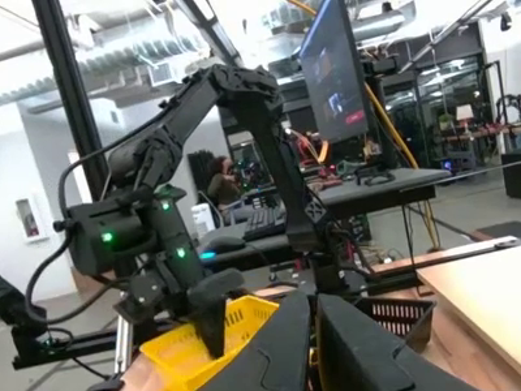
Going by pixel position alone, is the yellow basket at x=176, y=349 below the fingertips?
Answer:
yes
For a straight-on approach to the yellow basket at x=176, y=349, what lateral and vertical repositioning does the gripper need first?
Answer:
left: 132 millimeters; down: 256 millimeters
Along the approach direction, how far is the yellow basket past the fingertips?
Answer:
335 millimeters
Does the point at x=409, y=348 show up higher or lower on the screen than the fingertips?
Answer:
lower
